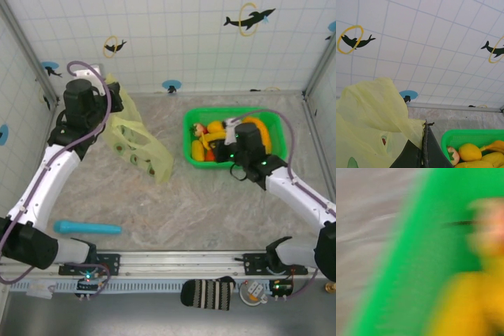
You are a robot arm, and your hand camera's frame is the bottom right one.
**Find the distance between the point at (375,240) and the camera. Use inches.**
Roughly 15.2 in.

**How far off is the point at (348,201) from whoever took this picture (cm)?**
Roughly 44.1 cm from the viewpoint.

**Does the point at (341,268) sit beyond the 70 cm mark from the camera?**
No

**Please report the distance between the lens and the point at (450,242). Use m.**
About 0.299 m.

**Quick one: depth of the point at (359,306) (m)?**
0.340 m or so.

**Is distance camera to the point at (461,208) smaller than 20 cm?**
No

